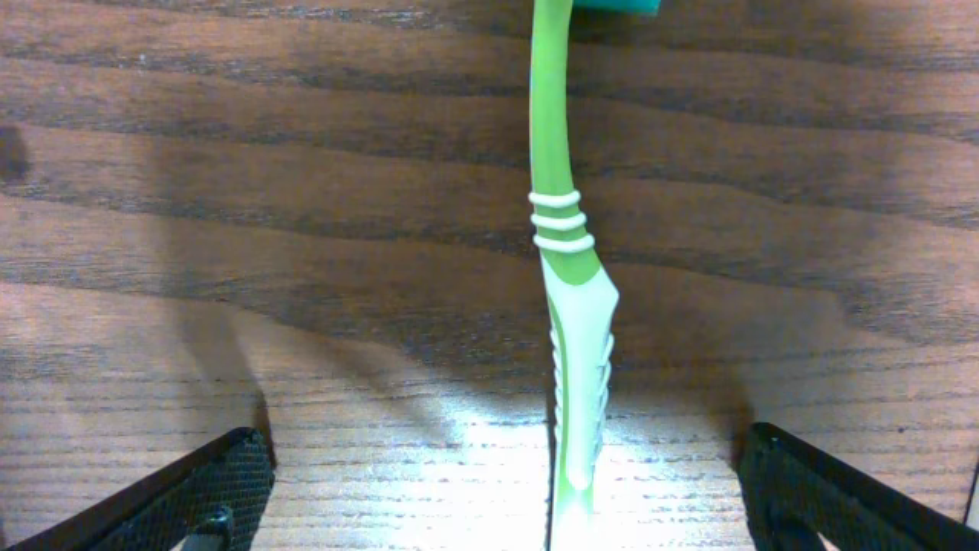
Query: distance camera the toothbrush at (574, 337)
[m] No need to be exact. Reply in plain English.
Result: The camera is 0.08 metres from the toothbrush at (574, 337).
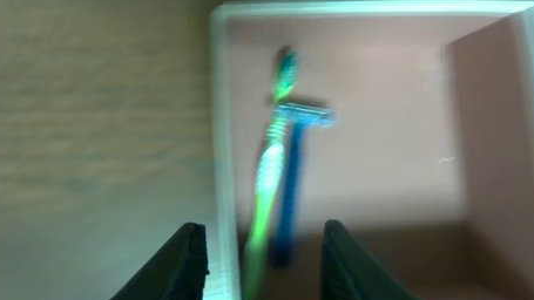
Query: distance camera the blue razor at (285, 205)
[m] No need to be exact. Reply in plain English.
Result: The camera is 0.28 metres from the blue razor at (285, 205).
